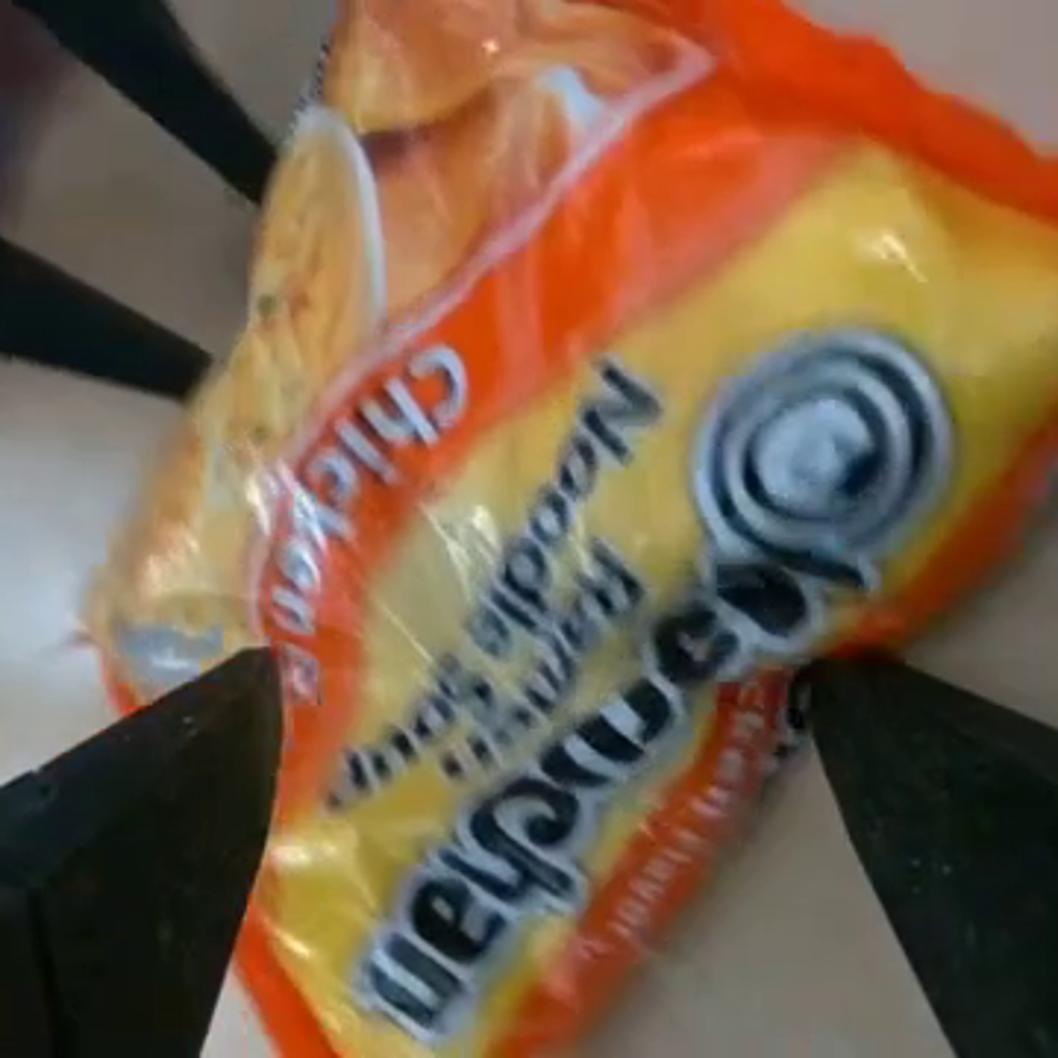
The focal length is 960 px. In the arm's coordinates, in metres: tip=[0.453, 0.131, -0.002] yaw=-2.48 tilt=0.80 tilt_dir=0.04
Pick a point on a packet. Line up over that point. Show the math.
Packet: pixel (700, 333)
Spot straight below the gripper: (573, 691)
Offset right in the image ~ 0.023 m
Offset up in the image ~ 0.034 m
Image right, in the arm's axes = (cos(yaw), sin(yaw)) = (cos(-2.48), sin(-2.48)) = (-0.789, -0.614)
Image up, in the arm's axes = (-sin(yaw), cos(yaw)) = (0.614, -0.789)
Move = offset right * image right + offset up * image up = 0.023 * (-0.789, -0.614) + 0.034 * (0.614, -0.789) = (0.003, -0.041) m
Goal = tip + move = (0.453, 0.131) + (0.003, -0.041) = (0.456, 0.090) m
Length of the move = sqrt(0.003**2 + (-0.041)**2) = 0.041 m
Already lined up (within 0.02 m)? 0.041 >= 0.02, so no
